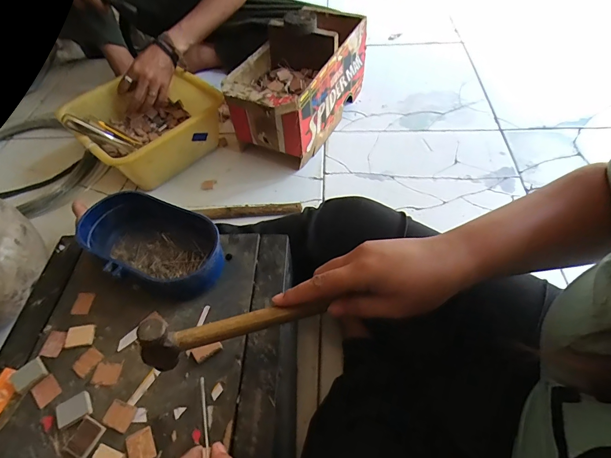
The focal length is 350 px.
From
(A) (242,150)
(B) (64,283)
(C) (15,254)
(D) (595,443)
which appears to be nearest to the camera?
(D) (595,443)

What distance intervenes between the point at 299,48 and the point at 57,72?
866 mm

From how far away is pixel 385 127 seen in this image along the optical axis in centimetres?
82.7

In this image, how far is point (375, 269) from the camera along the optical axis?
25.8 cm

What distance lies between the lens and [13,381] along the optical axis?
1.028 feet

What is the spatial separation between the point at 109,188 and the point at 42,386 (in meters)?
0.53

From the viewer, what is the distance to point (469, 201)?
2.232 ft

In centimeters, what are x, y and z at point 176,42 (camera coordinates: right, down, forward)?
(-28.2, -40.8, 76.1)

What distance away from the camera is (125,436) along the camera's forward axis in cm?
28.5

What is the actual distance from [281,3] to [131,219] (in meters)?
0.77

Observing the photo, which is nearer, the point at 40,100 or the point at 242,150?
the point at 242,150

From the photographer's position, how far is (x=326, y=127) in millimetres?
767

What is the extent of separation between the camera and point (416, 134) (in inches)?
31.68

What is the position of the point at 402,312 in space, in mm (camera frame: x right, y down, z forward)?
(74, 64, 268)

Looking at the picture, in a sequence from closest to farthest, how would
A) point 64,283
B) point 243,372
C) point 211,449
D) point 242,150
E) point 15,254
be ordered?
point 211,449
point 243,372
point 64,283
point 15,254
point 242,150

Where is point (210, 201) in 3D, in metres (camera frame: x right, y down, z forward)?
(-0.194, -0.056, 0.715)

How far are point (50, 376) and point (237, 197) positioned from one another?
0.46 meters

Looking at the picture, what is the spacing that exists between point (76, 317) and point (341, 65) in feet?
2.13

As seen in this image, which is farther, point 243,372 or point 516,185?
point 516,185

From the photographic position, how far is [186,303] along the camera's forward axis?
0.35m

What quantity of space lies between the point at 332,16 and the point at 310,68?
159 millimetres

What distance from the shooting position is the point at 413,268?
25.9 centimetres

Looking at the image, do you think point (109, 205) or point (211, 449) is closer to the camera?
point (211, 449)
